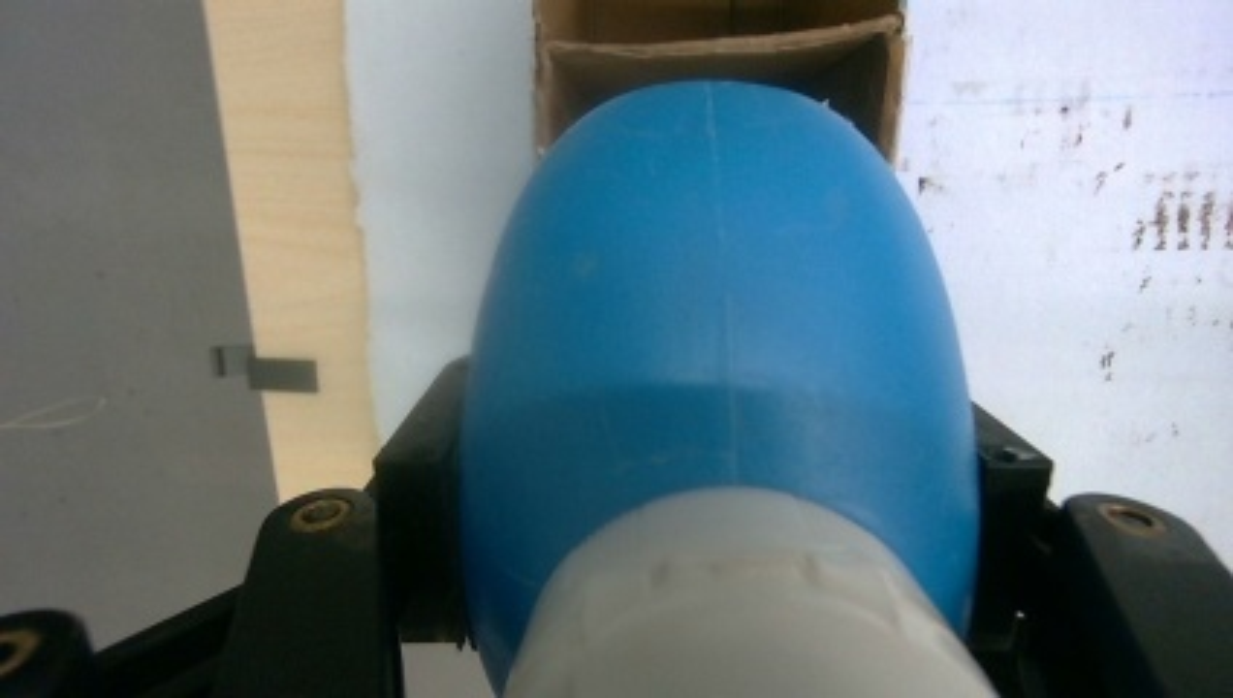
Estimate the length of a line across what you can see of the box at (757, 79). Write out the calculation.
Physical span ≈ 10.0 cm
Opposite edges: (536, 79), (902, 79)
Span in the image = 902 − 536 = 366 px
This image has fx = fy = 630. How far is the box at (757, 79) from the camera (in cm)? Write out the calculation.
Distance = focal length × physical span / span in the image = 630 × 10.0 / 366 = 17.2 cm
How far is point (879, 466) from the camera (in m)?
0.067
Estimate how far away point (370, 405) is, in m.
0.395
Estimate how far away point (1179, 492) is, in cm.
36.2
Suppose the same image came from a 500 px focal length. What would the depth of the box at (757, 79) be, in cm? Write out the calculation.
Distance = focal length × physical span / span in the image = 500 × 10.0 / 366 = 13.7 cm
